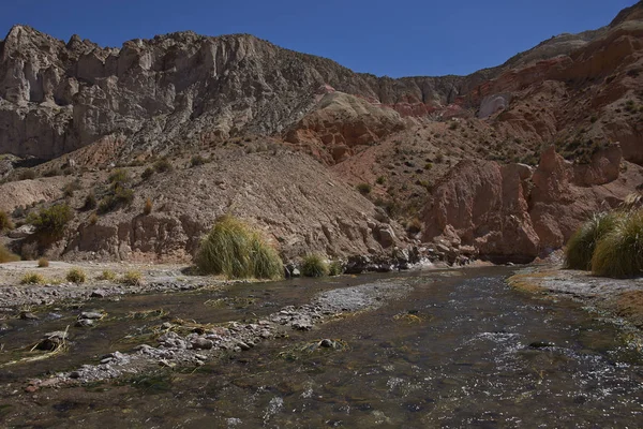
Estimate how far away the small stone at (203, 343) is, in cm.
694.1
